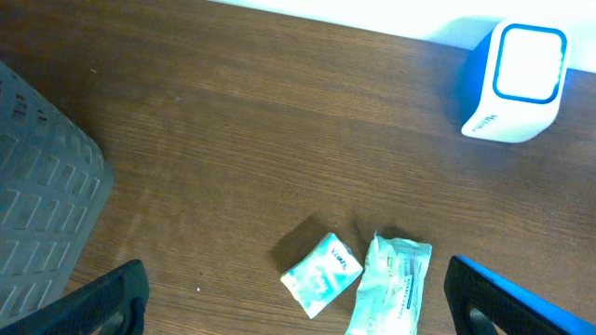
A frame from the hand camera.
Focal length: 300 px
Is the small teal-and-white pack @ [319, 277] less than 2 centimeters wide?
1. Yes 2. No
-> 2
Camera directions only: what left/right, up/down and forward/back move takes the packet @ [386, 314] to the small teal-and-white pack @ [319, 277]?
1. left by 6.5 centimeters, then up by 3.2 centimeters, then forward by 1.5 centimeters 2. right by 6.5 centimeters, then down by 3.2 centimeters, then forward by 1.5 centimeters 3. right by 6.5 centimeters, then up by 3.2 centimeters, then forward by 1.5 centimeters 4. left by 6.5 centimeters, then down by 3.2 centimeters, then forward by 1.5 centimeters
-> 1
